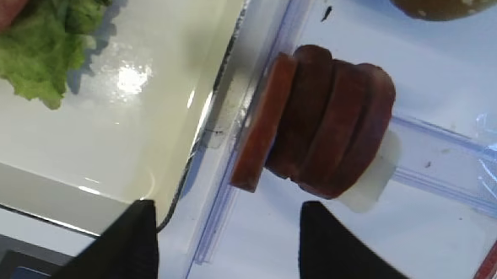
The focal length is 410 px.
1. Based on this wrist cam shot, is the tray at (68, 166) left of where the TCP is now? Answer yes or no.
yes
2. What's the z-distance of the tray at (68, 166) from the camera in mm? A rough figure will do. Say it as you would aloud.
two hundred thirty-five millimetres
